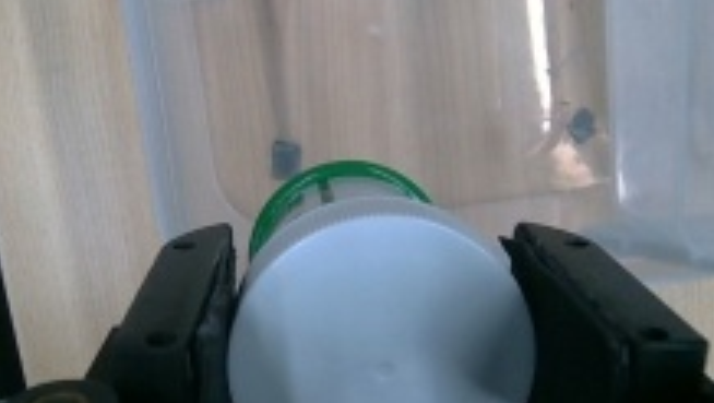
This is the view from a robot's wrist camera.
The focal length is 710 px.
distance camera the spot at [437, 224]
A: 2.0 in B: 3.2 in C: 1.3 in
B
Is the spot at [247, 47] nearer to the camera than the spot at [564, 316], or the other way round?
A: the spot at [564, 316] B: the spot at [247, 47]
A
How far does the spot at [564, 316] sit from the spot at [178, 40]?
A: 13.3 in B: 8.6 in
B
